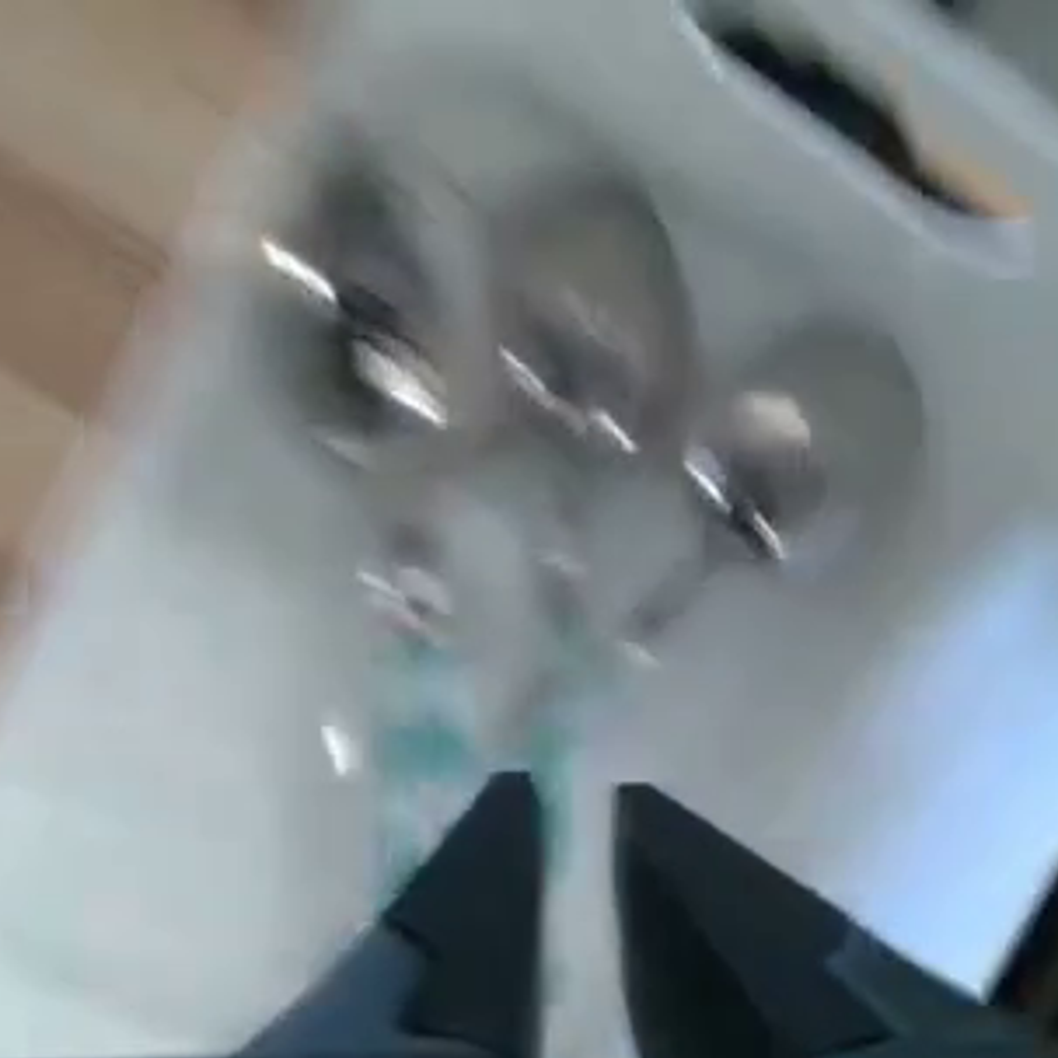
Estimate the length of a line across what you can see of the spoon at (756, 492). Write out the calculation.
Actual span ~ 3.2 cm
Edges: (706, 413), (798, 557)
Apparent span = sqrt((798 - 706)**2 + (557 - 413)**2) = 171 px
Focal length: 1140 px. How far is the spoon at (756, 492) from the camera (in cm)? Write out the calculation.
Distance = focal length * actual span / apparent span = 1140 * 3.2 / 171 = 21.3 cm
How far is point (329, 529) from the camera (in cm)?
20.5
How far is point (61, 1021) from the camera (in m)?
0.21
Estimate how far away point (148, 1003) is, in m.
0.21
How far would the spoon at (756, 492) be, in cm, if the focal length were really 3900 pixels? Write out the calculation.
Distance = focal length * actual span / apparent span = 3900 * 3.2 / 171 = 73.0 cm
